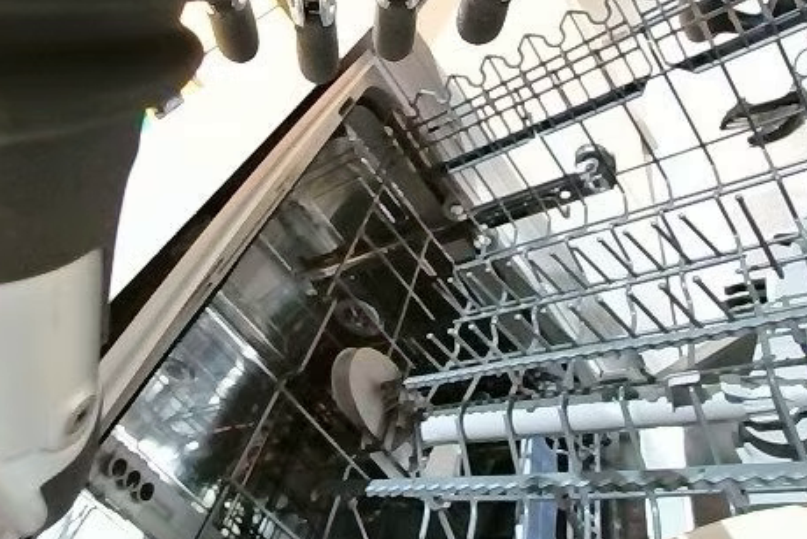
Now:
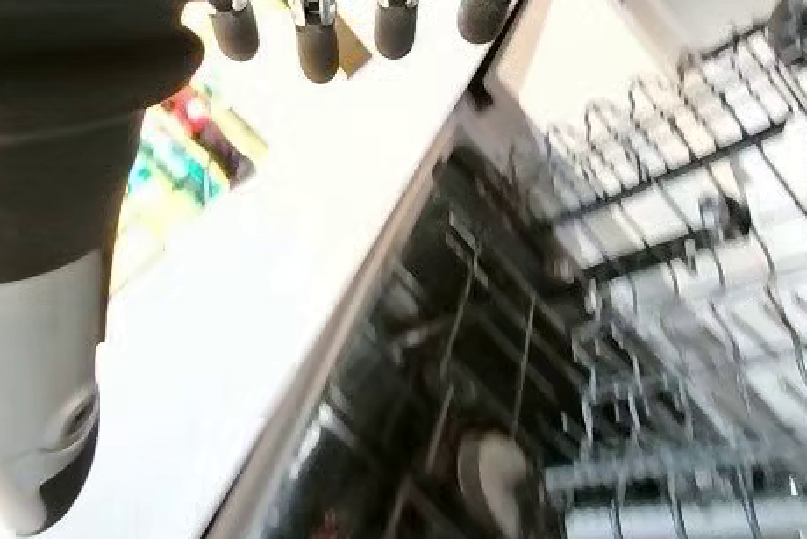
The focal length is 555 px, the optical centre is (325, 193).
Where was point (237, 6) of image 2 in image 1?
on the gripper
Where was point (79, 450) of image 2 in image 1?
on the gripper
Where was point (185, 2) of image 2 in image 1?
on the gripper
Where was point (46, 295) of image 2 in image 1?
on the gripper
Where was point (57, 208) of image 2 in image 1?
on the gripper
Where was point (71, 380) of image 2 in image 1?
on the gripper
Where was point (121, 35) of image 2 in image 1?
on the gripper
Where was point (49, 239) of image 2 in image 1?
on the gripper
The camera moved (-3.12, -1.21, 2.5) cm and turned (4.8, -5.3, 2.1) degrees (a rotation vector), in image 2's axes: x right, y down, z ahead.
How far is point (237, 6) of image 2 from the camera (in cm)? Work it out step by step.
In image 1: it moves with the camera, so can't triangulate
Estimated depth ≈ 14.4 cm
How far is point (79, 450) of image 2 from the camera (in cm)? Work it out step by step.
In image 1: it moves with the camera, so can't triangulate
Estimated depth ≈ 8.4 cm
